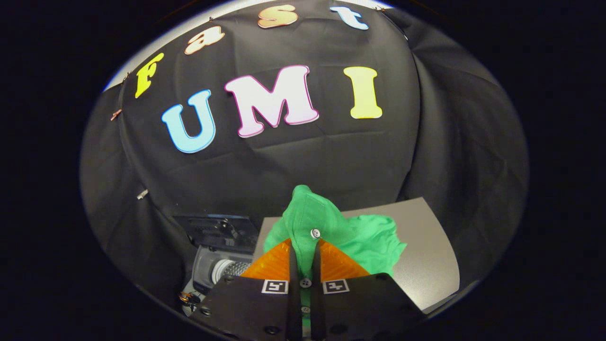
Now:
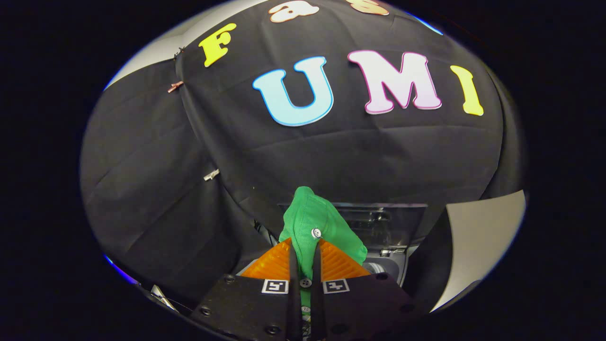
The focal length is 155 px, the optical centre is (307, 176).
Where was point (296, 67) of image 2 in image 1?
[189, 101]
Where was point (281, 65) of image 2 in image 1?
[180, 100]
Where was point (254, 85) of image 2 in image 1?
[163, 119]
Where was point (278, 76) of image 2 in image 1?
[177, 110]
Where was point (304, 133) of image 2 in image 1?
[198, 158]
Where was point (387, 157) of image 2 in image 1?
[266, 173]
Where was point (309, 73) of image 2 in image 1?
[198, 106]
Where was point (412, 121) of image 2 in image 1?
[287, 136]
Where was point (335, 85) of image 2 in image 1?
[218, 115]
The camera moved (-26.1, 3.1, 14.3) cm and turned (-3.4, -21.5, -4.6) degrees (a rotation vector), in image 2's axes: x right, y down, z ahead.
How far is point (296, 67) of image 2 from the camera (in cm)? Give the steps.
Same point in image 1: (189, 101)
Lens distortion: too large to triangulate
Estimated depth ≈ 47.1 cm
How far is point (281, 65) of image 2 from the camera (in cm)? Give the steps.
Same point in image 1: (180, 100)
Lens distortion: too large to triangulate
Estimated depth ≈ 47.3 cm
